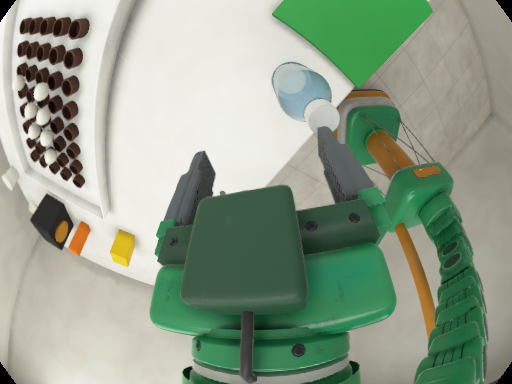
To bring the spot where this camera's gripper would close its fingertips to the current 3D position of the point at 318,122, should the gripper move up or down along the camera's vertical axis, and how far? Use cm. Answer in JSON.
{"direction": "up", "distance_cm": 2.8}

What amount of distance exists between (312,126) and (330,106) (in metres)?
0.03

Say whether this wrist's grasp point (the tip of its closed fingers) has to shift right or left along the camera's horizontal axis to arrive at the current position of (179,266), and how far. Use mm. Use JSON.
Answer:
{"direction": "left", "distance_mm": 38}

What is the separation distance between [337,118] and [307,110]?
1.14 inches

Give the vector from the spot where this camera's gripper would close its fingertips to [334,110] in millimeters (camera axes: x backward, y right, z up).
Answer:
(10, 64, 38)

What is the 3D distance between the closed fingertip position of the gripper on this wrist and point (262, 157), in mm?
248

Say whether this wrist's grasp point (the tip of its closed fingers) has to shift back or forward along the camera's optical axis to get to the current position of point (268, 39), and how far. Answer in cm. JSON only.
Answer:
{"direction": "forward", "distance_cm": 7.1}

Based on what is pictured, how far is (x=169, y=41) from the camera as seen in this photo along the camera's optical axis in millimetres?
215

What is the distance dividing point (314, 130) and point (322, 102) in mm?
28

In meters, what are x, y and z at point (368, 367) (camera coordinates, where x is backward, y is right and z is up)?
(-1.195, 1.352, -2.109)

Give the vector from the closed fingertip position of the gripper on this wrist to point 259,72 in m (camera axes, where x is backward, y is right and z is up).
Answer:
(-0.114, 0.000, 0.167)

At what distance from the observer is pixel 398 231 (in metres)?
0.58

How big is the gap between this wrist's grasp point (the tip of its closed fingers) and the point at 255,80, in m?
0.20

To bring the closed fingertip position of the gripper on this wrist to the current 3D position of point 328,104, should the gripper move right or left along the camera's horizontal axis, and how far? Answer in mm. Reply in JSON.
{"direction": "right", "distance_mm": 58}

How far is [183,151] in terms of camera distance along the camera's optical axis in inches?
15.07

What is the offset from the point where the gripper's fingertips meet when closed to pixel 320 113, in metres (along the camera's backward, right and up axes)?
(0.007, 0.052, 0.035)

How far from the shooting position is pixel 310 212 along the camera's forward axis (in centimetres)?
7.2

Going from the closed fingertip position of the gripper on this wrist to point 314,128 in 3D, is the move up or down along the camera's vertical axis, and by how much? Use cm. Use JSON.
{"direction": "up", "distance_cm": 2.4}

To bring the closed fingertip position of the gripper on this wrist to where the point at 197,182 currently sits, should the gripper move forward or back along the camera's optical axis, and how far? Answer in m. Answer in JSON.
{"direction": "back", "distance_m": 0.029}

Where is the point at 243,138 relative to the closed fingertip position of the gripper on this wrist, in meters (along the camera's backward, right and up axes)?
(-0.210, -0.031, 0.074)
